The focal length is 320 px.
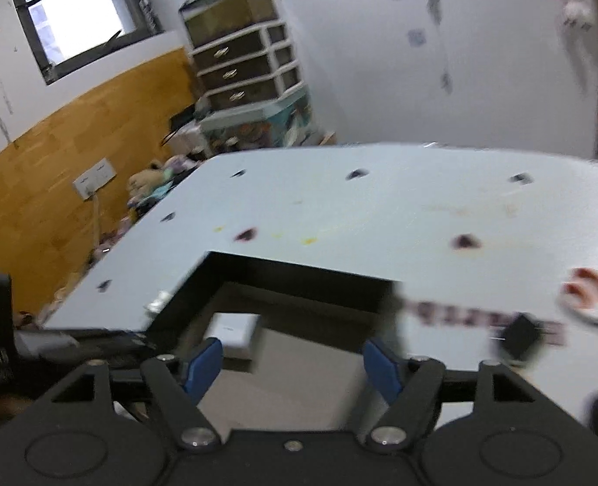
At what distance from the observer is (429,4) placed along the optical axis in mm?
787

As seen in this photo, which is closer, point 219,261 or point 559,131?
point 219,261

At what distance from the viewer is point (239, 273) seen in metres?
0.327

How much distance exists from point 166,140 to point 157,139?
1.48 inches

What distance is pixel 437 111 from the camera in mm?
1035

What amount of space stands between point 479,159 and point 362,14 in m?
0.819

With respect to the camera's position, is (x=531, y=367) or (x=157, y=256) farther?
(x=157, y=256)

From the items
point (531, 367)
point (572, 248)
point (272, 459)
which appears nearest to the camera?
point (272, 459)

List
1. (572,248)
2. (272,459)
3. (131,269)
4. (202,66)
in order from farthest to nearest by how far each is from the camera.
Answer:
1. (202,66)
2. (131,269)
3. (572,248)
4. (272,459)

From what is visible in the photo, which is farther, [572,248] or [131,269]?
[131,269]

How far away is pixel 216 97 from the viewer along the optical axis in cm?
115.5

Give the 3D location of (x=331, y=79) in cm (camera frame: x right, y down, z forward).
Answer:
(12.7, -64.2, 115.1)

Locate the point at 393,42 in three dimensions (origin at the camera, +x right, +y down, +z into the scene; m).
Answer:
(0.330, -0.706, 0.946)

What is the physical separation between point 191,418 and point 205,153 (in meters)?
1.273

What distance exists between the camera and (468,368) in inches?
8.81

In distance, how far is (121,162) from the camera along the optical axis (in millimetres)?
1123

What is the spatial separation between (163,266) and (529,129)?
46.55 inches

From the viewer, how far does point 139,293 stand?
0.431 meters

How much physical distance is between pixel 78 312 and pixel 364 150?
0.578m

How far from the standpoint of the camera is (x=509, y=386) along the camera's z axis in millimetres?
67

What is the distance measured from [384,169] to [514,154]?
0.231 m

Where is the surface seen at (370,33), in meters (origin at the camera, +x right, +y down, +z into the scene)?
(0.253, -0.747, 0.958)

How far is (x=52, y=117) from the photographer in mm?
844
